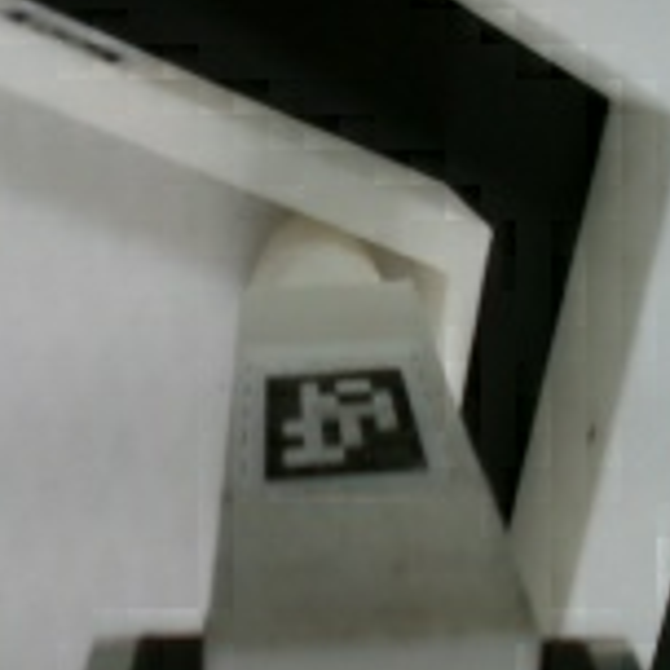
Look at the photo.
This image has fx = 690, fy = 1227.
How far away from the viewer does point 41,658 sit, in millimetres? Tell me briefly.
Point 41,658 appears at a camera distance of 163 mm.

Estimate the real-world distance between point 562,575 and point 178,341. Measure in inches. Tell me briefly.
The 3D distance between point 562,575 and point 178,341 comes to 3.4 in.

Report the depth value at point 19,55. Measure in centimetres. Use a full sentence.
From where the picture was taken, point 19,55 is about 12.4 cm away.

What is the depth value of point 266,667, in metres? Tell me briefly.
The camera sees point 266,667 at a depth of 0.063 m.

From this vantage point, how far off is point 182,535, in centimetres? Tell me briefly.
Point 182,535 appears at a camera distance of 16.2 cm.

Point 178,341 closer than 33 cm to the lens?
yes

